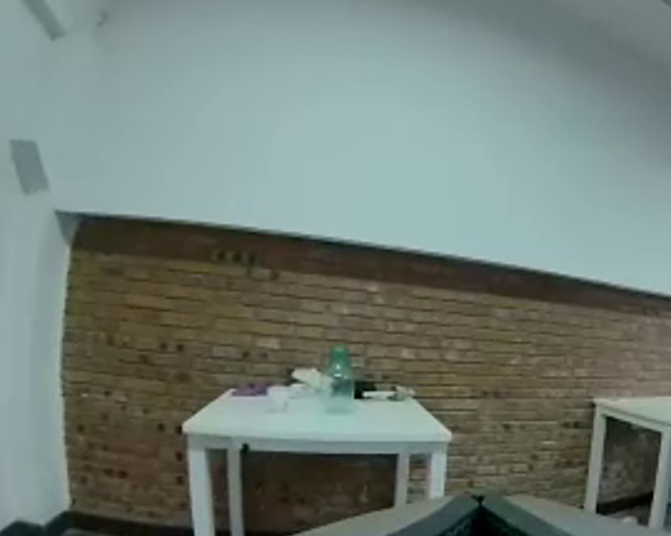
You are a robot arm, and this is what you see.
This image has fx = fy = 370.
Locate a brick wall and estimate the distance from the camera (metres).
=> (x=530, y=340), 1.74 m
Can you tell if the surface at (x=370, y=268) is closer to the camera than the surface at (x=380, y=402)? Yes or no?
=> No.
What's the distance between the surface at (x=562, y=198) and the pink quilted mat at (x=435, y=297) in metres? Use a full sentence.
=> I can't answer that: there isn't a pink quilted mat in the photo.
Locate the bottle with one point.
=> (x=342, y=372)
